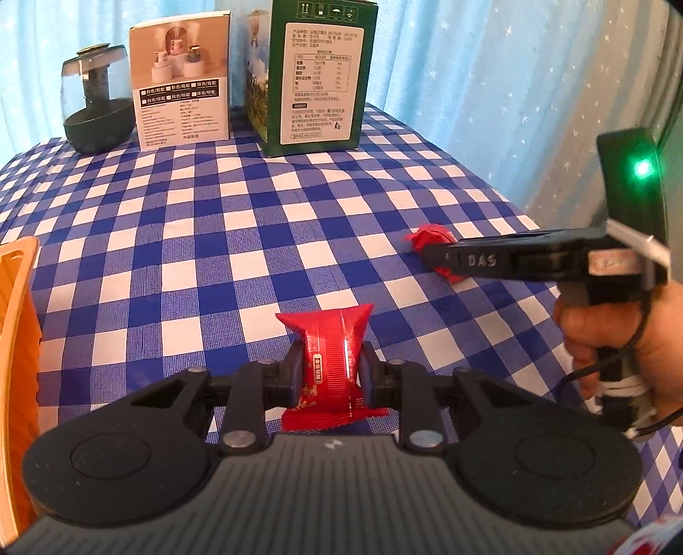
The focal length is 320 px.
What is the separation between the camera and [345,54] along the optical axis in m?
0.307

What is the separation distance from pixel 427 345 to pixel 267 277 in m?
0.127

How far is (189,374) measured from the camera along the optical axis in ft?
0.287

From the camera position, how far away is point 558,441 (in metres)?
0.049

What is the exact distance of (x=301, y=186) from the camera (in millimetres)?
325

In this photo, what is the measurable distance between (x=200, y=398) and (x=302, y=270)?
0.562 ft

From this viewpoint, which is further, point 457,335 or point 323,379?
point 457,335

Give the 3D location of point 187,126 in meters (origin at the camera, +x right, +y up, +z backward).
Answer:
(-0.199, 0.195, -0.371)

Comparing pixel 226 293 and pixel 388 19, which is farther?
pixel 388 19

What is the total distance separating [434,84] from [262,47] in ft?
1.646

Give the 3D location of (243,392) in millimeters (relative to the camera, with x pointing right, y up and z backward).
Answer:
(-24, -33, -79)

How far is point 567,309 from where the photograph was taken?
16.1cm

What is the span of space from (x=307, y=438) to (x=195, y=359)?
0.482ft

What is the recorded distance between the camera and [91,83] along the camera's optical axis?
0.307m

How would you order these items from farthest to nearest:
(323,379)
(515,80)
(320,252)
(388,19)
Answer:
(515,80) > (388,19) > (320,252) > (323,379)

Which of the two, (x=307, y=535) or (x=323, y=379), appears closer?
(x=307, y=535)

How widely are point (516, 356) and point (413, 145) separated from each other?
1.168 feet

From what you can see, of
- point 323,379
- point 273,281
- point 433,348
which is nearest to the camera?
point 323,379

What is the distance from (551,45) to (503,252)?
0.824 meters

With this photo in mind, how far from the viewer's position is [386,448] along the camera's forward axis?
0.188 ft

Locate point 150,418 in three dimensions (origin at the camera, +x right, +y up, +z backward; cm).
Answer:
(-4.3, -3.5, -6.1)

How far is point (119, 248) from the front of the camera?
9.26 inches

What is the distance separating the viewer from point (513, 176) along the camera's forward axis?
837 millimetres
